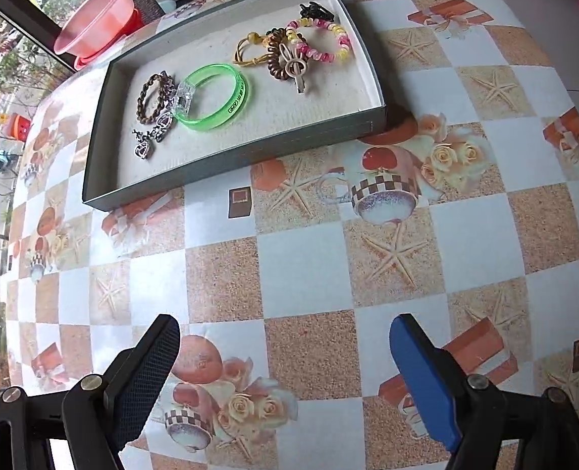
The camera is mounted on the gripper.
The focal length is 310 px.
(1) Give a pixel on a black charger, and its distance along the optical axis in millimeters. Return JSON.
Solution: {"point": null, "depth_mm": null}
(2) Checking: how far is the spot at pixel (x=237, y=215) from the grey tray @ (x=235, y=160) (millimeters)? Roughly is fine. Return JSON.
Solution: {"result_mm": 44}
(3) What distance separates the tiled-pattern counter @ (x=307, y=276) from the camera (millimeters)? Roughly is fine. Return JSON.
Solution: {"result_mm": 221}
